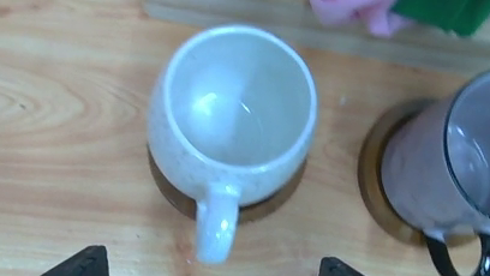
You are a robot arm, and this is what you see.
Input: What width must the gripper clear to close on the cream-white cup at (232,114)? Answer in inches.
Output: Approximately 3.4 in.
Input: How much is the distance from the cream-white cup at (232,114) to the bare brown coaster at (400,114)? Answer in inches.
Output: Approximately 4.8 in.
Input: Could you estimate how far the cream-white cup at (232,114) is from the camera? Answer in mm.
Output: Approximately 318 mm.
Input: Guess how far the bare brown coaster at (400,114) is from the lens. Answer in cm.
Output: Approximately 33.4 cm.
